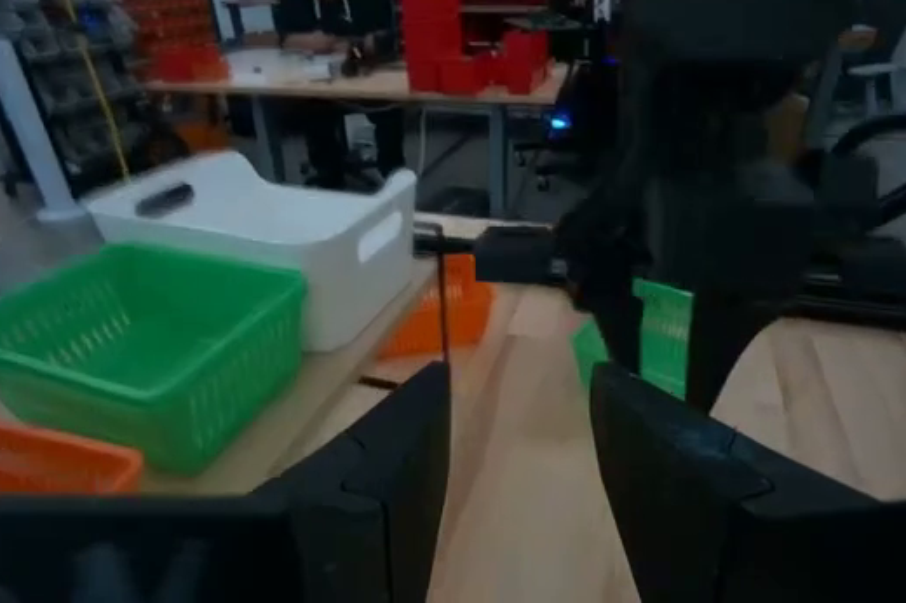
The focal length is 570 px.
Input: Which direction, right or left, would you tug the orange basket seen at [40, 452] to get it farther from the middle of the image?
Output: Left.
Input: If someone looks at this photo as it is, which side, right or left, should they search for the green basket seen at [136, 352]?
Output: Left.
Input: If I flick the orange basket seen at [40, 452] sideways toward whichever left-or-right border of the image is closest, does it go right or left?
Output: Left.
